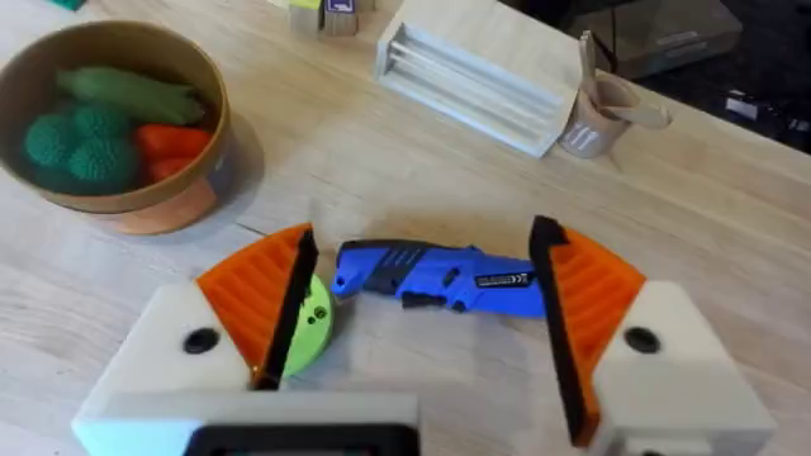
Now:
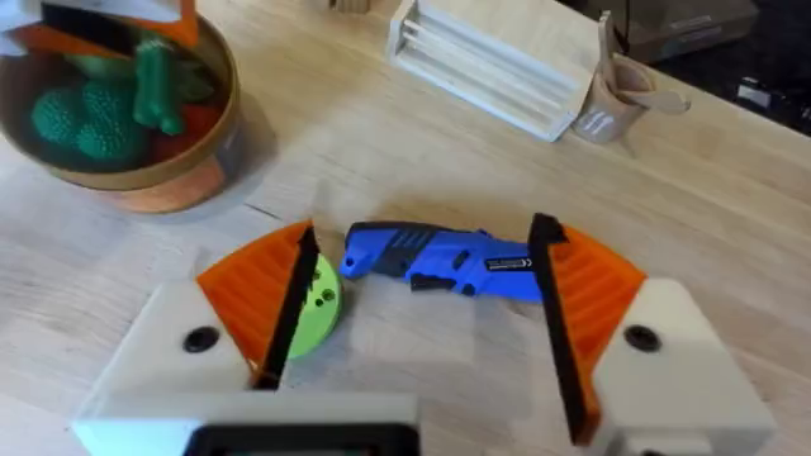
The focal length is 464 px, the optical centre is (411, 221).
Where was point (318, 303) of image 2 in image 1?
[310, 320]
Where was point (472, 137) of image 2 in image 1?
[460, 154]
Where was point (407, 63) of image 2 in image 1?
[395, 84]
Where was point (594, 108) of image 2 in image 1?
[579, 123]
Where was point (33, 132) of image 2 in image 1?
[26, 158]
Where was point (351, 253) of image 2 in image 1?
[342, 272]
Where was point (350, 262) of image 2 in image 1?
[341, 281]
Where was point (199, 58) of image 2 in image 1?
[189, 81]
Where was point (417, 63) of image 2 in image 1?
[405, 83]
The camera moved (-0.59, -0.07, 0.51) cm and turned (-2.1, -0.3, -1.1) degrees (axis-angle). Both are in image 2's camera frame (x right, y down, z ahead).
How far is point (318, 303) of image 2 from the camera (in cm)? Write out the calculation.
Match in image 1: (310, 320)
Lens distortion: small
Without the rotation = (310, 320) rotated by (2.1, 0.3, 1.1) degrees = (312, 300)
Shift in x = 312 − 318 = -6 px, too small to triangulate
Estimated depth ≈ 35.0 cm
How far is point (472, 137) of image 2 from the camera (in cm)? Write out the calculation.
Match in image 1: (460, 154)
Lens distortion: small
Without the rotation = (460, 154) rotated by (2.1, 0.3, 1.1) degrees = (464, 137)
Shift in x = 464 − 472 = -8 px, too small to triangulate
Estimated depth ≈ 44.9 cm
